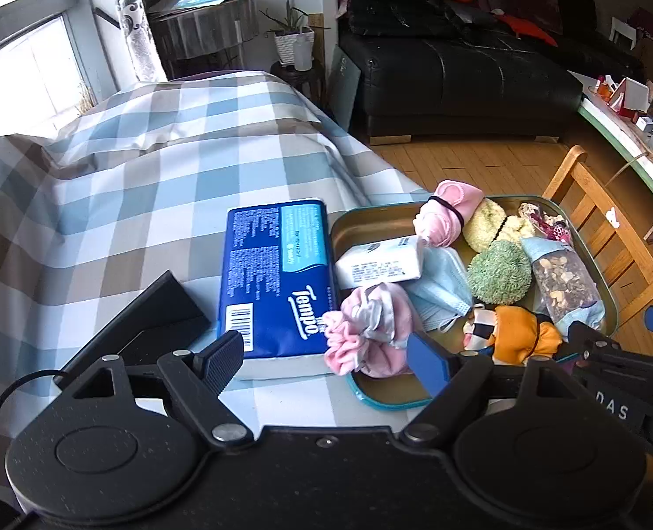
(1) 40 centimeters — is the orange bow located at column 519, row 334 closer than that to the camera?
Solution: yes
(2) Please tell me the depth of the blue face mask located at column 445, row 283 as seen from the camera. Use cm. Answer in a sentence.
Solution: Along the camera's viewing axis, the blue face mask located at column 445, row 283 is 27.7 centimeters out.
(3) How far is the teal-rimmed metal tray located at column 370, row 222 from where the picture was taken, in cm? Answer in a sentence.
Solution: The teal-rimmed metal tray located at column 370, row 222 has a depth from the camera of 34.5 centimeters.
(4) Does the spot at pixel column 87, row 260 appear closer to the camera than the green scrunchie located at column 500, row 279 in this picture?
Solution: no
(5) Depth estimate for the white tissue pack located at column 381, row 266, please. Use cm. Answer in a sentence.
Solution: The distance from the camera to the white tissue pack located at column 381, row 266 is 26.4 centimeters.
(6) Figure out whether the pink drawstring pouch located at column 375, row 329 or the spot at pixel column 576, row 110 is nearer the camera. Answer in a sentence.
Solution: In the comparison between the spot at pixel column 576, row 110 and the pink drawstring pouch located at column 375, row 329, the closer to the camera is the pink drawstring pouch located at column 375, row 329.
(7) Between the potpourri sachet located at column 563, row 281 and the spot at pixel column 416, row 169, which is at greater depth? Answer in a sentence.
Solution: Checking the potpourri sachet located at column 563, row 281 against the spot at pixel column 416, row 169, the farther from the camera turns out to be the spot at pixel column 416, row 169.
